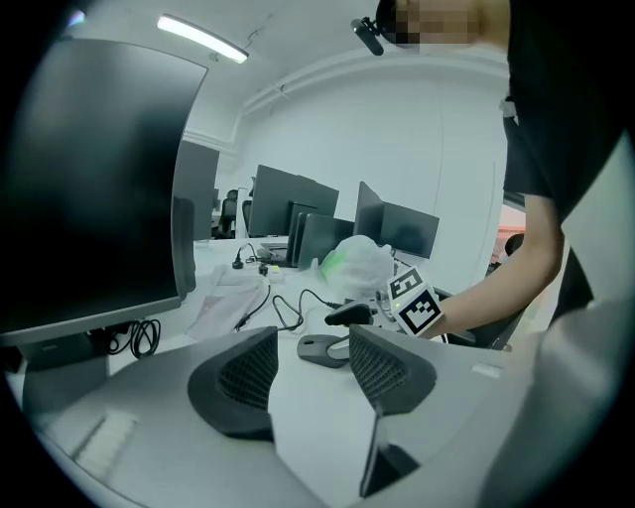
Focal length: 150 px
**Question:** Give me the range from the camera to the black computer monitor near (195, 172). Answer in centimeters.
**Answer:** 36.3

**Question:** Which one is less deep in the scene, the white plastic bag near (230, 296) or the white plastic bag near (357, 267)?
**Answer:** white plastic bag near (230, 296)

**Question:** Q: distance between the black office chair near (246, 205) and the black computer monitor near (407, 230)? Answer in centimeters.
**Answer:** 128.3

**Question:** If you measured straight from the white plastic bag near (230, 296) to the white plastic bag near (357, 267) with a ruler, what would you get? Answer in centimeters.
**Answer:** 39.0

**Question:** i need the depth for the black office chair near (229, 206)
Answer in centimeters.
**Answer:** 206.8

